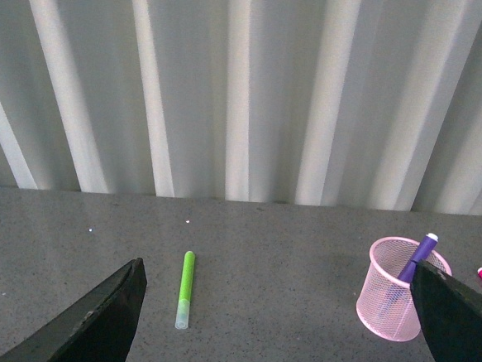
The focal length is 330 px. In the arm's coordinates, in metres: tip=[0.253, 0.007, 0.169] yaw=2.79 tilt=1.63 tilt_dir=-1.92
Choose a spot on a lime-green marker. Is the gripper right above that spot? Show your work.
Lime-green marker: pixel (183, 302)
Spot straight below the gripper: below the image
Error right in the image ≈ -0.083 m
Error up in the image ≈ 0.247 m
Image right, in the arm's axes = (cos(yaw), sin(yaw)) = (cos(2.79), sin(2.79)) = (-0.939, 0.344)
Image up, in the arm's axes = (-sin(yaw), cos(yaw)) = (-0.344, -0.939)
Move = error right * image right + error up * image up = -0.083 * (-0.939, 0.344) + 0.247 * (-0.344, -0.939) = (-0.007, -0.260) m
Goal = tip + move = (0.253, 0.007) + (-0.007, -0.260) = (0.246, -0.253) m
Distance to move = sqrt((-0.007)^2 + (-0.260)^2) = 0.260 m
Lined up (within 0.02 m)? 0.260 >= 0.02, so no
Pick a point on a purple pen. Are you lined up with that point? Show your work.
Purple pen: pixel (426, 246)
Spot straight below the gripper: below the image
Error right in the image ≈ 0.214 m
Error up in the image ≈ 0.250 m
Image right, in the arm's axes = (cos(yaw), sin(yaw)) = (cos(2.79), sin(2.79)) = (-0.939, 0.344)
Image up, in the arm's axes = (-sin(yaw), cos(yaw)) = (-0.344, -0.939)
Move = error right * image right + error up * image up = 0.214 * (-0.939, 0.344) + 0.250 * (-0.344, -0.939) = (-0.287, -0.161) m
Goal = tip + move = (0.253, 0.007) + (-0.287, -0.161) = (-0.034, -0.154) m
Distance to move = sqrt((-0.287)^2 + (-0.161)^2) = 0.329 m
Lined up (within 0.02 m)? 0.329 >= 0.02, so no
